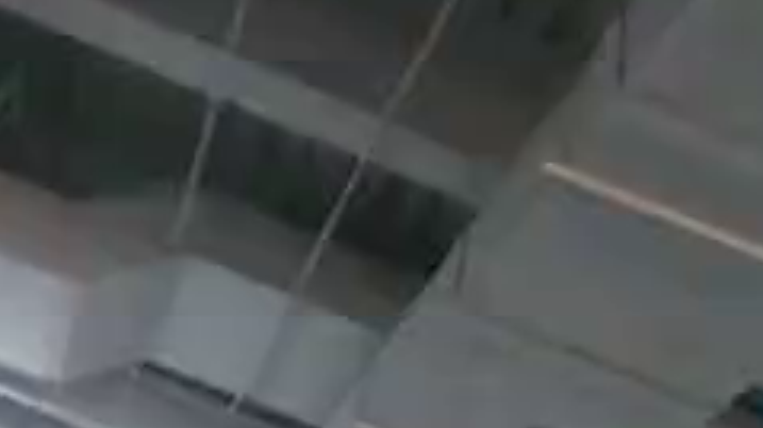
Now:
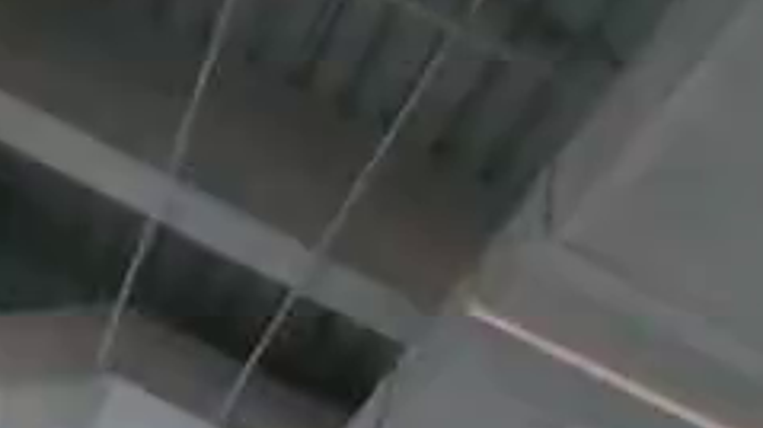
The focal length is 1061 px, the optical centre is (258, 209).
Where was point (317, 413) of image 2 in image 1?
[394, 279]
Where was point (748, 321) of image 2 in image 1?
out of view
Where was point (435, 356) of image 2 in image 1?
[509, 215]
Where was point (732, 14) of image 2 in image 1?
out of view
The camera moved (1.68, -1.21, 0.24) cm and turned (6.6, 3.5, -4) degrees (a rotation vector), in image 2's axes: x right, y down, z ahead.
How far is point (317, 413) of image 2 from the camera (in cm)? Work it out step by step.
Same point in image 1: (394, 279)
Lens distortion: small
Corrected for the turn = (394, 279) rotated by (-6.6, -3.5, 4) degrees = (321, 410)
Parallax in x = 321 - 317 = 4 px, too small to triangulate
Depth ~ 532.0 cm
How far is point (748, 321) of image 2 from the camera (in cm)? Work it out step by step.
Same point in image 1: out of view, so can't triangulate
Depth ~ 249.4 cm
